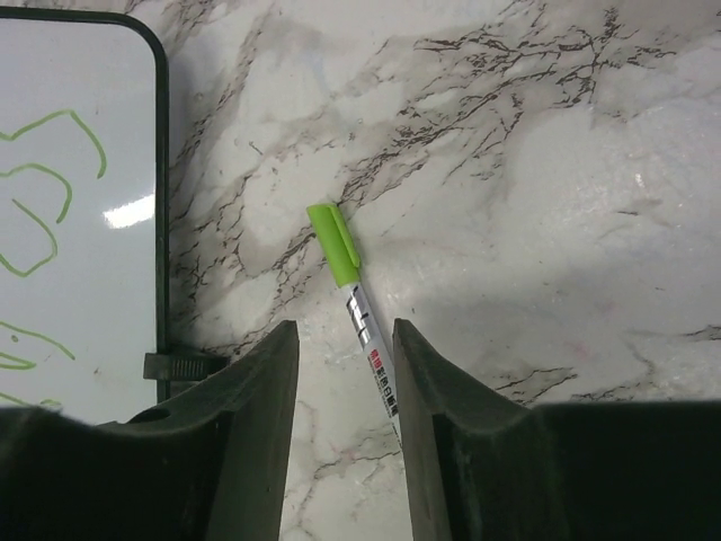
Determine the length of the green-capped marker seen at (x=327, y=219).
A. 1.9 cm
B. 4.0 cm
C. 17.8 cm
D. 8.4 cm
B.
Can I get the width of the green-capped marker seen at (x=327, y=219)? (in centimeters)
1.4 cm
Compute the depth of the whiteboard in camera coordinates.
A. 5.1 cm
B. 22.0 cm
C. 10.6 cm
B.
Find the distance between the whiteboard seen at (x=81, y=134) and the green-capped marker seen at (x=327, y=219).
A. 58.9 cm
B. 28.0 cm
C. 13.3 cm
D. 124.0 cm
C.
